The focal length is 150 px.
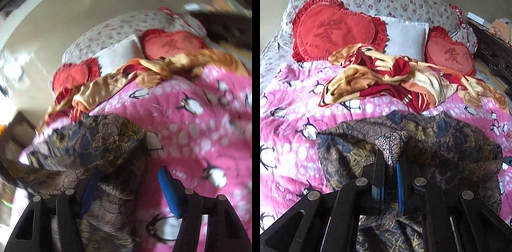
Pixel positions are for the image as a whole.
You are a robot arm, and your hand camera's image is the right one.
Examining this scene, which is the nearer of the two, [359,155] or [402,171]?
[402,171]

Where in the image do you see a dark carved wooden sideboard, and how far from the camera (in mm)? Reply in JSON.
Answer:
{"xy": [505, 69], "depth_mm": 923}

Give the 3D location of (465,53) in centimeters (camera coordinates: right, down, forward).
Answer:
(52.2, -46.3, 83.1)

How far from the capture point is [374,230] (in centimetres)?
22.9

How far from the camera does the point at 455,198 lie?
0.073 meters

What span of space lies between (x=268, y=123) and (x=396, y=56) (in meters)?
0.360

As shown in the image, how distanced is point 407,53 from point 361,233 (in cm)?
72.6

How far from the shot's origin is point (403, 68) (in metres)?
0.397

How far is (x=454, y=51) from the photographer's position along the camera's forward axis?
0.817 metres

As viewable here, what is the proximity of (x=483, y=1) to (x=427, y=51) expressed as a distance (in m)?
1.104

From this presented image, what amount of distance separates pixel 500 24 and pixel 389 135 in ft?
5.954

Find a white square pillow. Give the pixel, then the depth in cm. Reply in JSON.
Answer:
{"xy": [405, 36], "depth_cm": 67.0}

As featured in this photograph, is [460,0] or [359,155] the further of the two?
[460,0]

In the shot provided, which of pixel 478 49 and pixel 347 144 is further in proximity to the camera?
pixel 478 49

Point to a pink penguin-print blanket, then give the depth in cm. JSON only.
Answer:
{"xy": [273, 142], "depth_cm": 25.0}

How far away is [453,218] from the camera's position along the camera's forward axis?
65 millimetres

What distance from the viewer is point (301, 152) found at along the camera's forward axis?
26.1 centimetres

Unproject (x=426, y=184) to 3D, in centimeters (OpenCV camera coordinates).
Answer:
(2.3, 3.4, 8.3)

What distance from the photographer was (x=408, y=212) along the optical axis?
74mm

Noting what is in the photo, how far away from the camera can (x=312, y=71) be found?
48.0 centimetres
